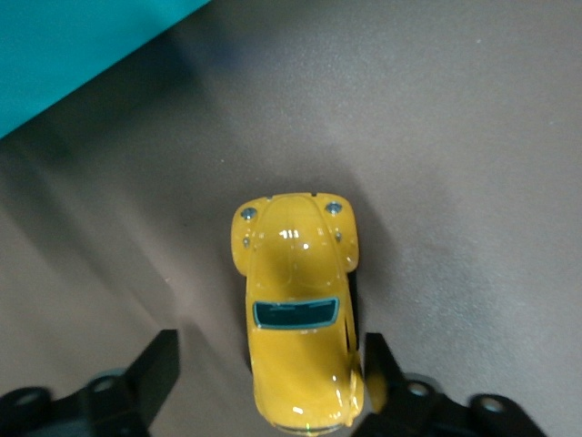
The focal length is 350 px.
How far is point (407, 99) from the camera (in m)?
0.131
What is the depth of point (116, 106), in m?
0.140
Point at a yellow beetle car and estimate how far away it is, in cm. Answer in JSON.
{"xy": [294, 241], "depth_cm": 12.7}
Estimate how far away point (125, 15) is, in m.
0.113
